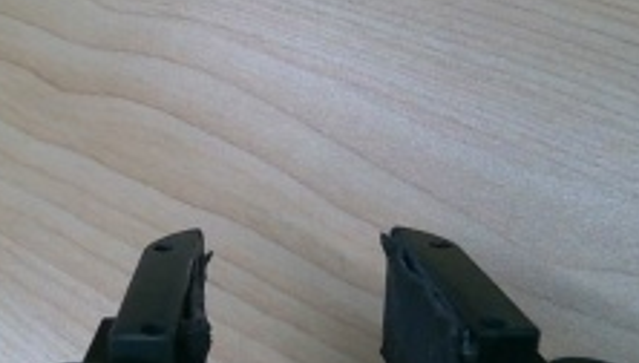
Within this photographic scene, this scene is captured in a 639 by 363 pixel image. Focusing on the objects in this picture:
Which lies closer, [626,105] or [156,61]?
[626,105]

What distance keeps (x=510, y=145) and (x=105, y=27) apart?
4.50 inches

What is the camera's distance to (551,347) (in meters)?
0.124

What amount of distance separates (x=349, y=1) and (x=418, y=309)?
3.97 inches

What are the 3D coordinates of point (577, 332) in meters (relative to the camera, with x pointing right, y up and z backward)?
(0.049, -0.029, -0.125)

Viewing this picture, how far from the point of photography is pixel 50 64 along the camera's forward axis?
177 mm

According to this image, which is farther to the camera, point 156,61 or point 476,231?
point 156,61

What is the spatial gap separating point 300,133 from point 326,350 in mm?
51

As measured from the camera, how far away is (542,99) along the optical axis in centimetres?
14.3

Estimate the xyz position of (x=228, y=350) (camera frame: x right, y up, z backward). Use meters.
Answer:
(-0.020, -0.037, -0.135)

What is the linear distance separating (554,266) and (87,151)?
0.380ft

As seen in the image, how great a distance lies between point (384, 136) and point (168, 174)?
0.054 metres

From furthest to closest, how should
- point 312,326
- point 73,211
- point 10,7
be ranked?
1. point 10,7
2. point 73,211
3. point 312,326

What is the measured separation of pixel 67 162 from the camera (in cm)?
16.3

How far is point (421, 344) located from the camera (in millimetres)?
82

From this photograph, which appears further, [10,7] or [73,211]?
[10,7]

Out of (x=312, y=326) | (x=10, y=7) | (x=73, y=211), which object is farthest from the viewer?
(x=10, y=7)

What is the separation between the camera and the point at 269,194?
148mm

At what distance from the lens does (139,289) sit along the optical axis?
0.259 ft

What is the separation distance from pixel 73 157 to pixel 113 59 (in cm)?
3.0

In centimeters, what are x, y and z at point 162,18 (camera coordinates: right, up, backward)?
(-4.4, 4.5, -17.4)

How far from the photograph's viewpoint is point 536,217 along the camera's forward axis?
0.440 ft

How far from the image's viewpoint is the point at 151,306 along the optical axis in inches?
2.93
